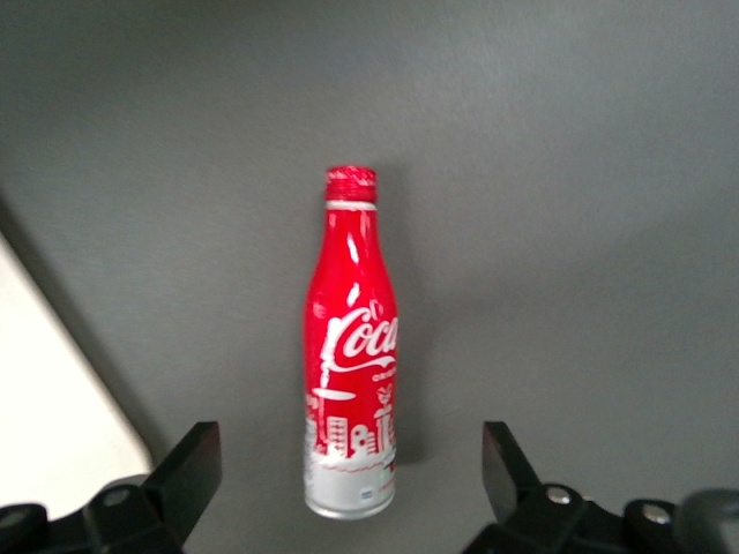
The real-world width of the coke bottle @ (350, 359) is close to 4.9 centimetres.
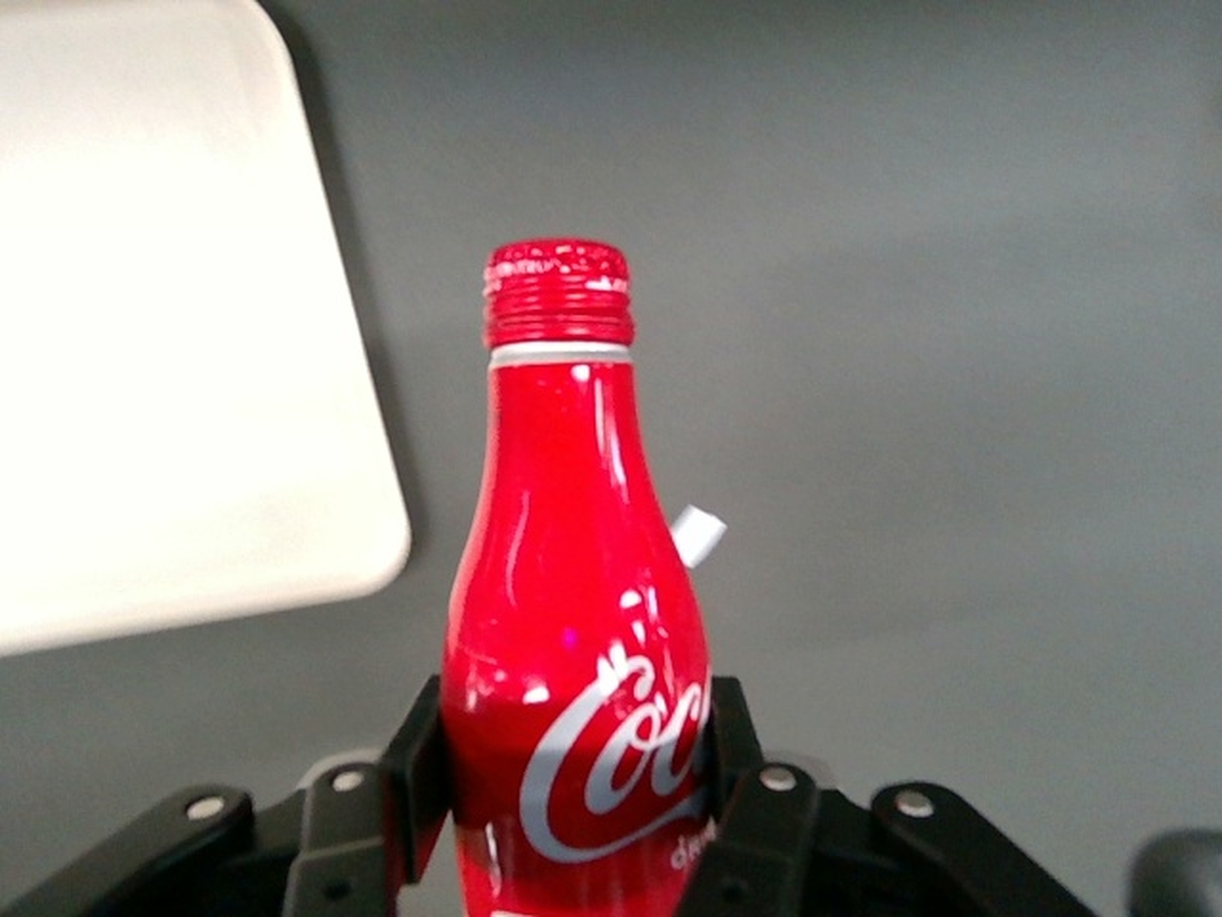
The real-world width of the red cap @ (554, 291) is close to 1.8 centimetres.
